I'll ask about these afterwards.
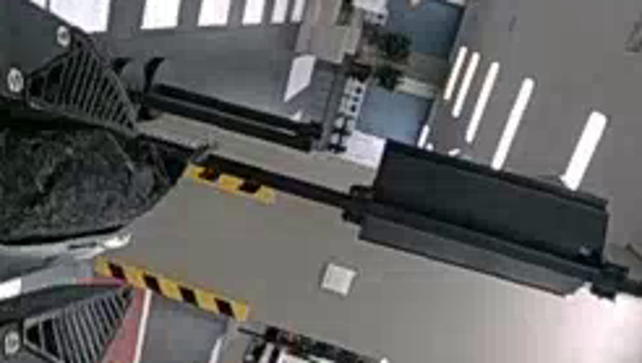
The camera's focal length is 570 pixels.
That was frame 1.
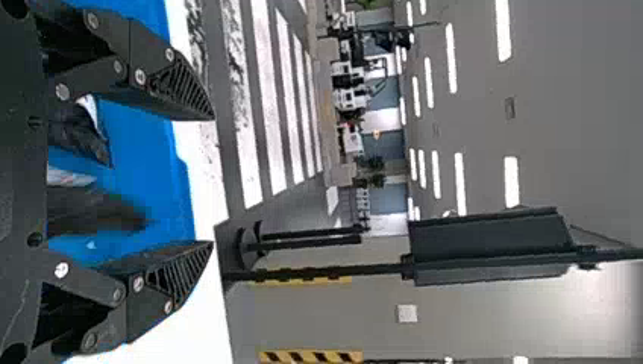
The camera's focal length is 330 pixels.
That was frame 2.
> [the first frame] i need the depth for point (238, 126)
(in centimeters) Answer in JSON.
{"answer_cm": 244}
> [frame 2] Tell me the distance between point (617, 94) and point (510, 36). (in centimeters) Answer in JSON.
{"answer_cm": 172}
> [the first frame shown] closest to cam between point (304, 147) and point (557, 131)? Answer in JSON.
{"answer": "point (304, 147)"}
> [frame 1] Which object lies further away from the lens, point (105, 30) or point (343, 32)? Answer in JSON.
{"answer": "point (343, 32)"}
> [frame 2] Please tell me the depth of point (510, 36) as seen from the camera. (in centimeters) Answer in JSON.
{"answer_cm": 355}
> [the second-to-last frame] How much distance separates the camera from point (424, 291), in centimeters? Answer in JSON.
{"answer_cm": 246}
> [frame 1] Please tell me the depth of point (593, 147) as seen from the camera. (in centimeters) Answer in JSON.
{"answer_cm": 395}
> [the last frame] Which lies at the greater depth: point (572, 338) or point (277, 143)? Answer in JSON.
{"answer": "point (277, 143)"}
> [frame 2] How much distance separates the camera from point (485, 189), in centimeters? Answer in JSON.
{"answer_cm": 474}
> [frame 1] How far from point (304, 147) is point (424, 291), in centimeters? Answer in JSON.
{"answer_cm": 82}
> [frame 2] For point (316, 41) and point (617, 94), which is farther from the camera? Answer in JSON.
{"answer": "point (316, 41)"}
